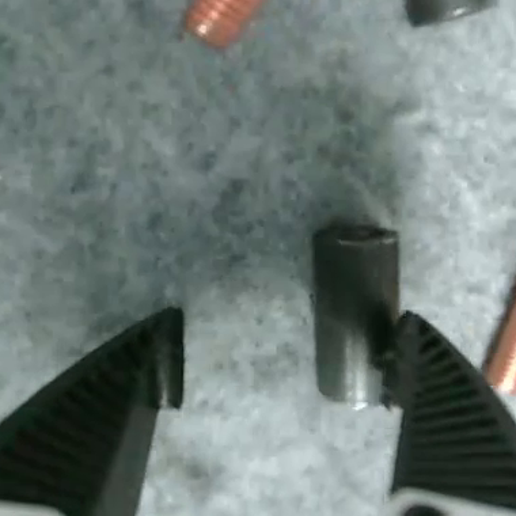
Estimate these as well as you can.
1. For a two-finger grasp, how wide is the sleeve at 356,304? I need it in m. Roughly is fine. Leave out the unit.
0.02
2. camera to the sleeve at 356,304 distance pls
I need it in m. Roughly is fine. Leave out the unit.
0.12
